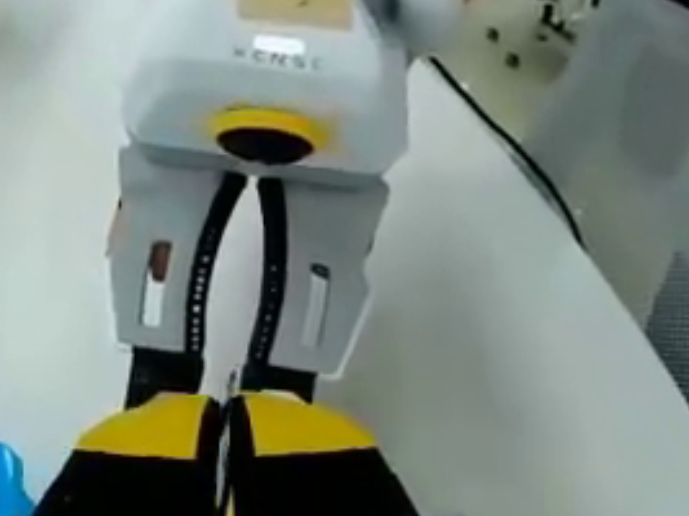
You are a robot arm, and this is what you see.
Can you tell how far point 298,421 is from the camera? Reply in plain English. 10.8 cm.
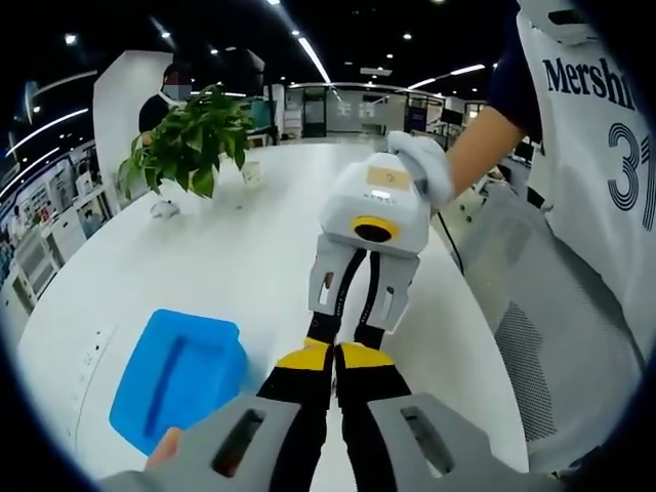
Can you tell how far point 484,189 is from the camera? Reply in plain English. 185.2 cm.
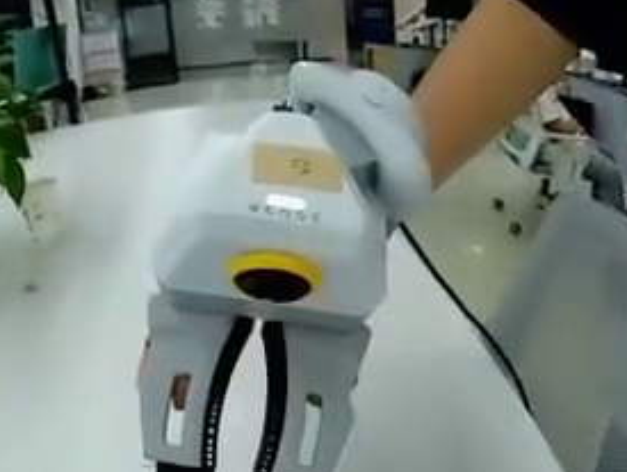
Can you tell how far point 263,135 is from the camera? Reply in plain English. 14.1 cm.
